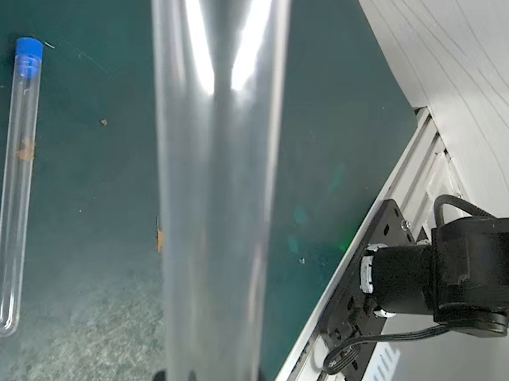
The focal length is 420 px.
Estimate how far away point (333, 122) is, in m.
0.464
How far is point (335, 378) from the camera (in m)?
0.381
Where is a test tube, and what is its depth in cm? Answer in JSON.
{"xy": [26, 73], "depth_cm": 25.4}
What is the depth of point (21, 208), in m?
0.243
